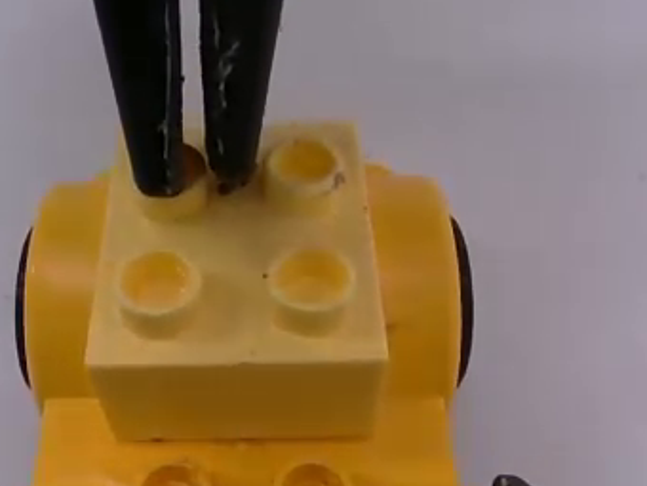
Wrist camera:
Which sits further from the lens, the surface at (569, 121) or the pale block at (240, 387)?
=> The surface at (569, 121).
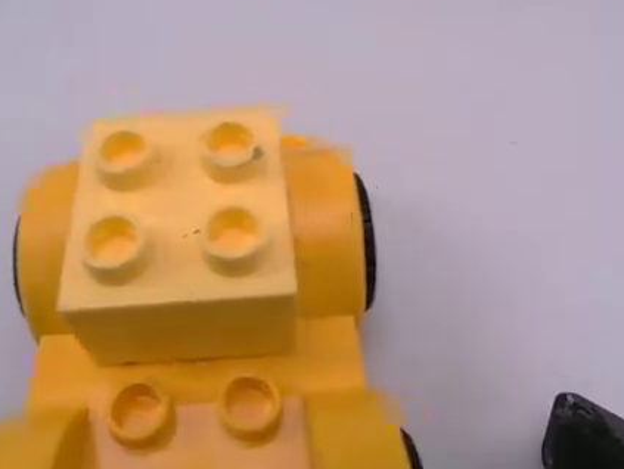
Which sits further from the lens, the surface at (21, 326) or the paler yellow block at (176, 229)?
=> The surface at (21, 326).
